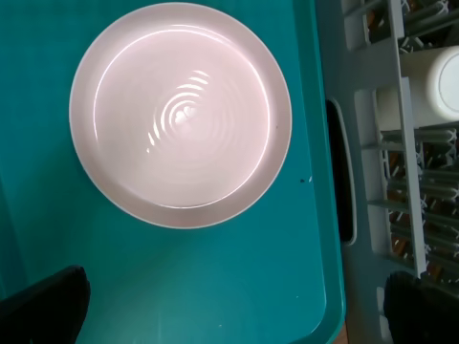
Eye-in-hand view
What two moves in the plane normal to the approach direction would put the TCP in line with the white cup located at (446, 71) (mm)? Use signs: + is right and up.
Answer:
[+156, +39]
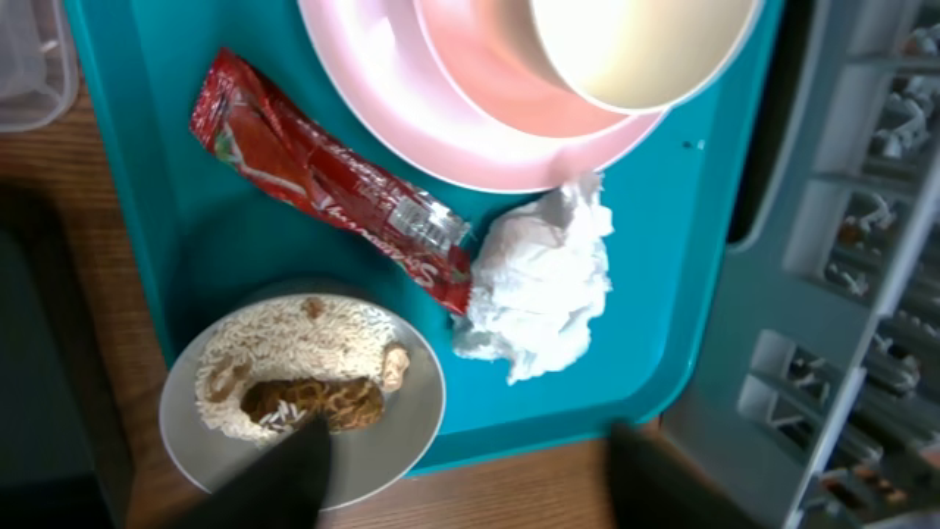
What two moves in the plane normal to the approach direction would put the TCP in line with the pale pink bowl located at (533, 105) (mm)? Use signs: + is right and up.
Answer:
[+25, +47]
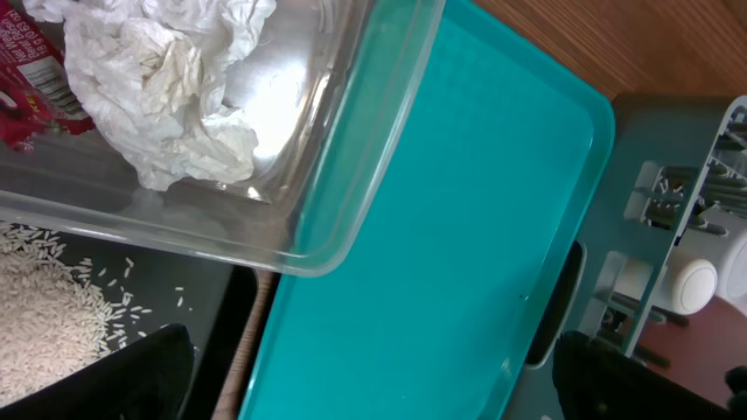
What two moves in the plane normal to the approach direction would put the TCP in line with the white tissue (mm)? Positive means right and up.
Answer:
[-103, +63]
